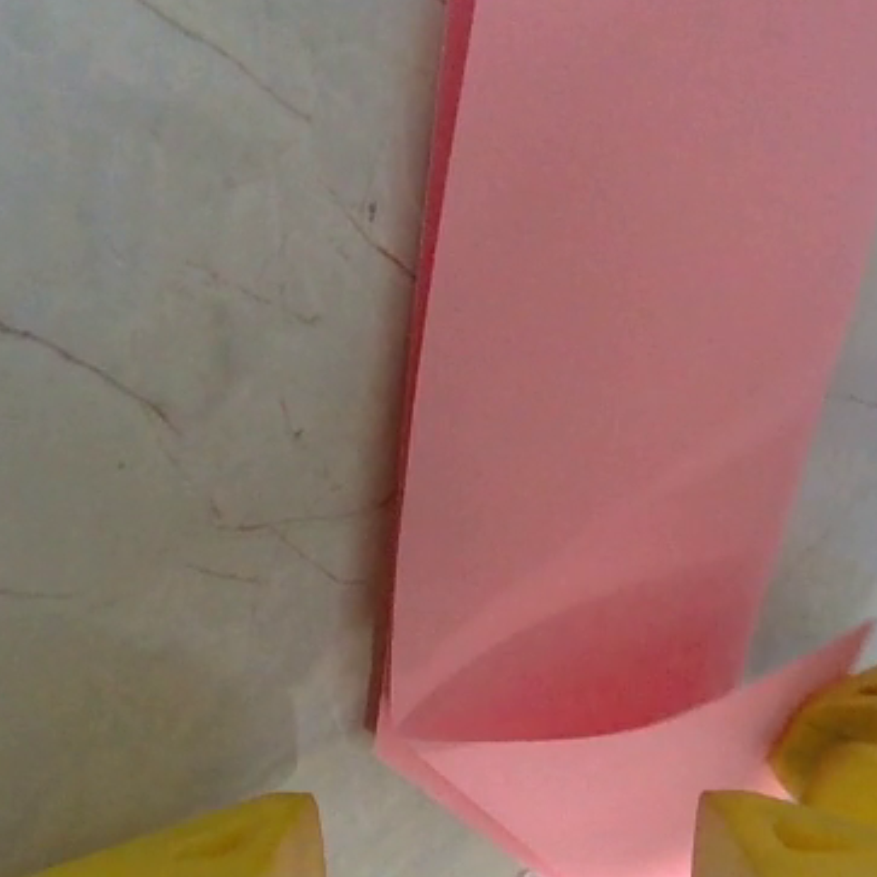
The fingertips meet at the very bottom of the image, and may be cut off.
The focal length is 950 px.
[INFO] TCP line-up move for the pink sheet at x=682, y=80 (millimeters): 21 right, 66 up
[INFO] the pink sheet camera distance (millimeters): 111
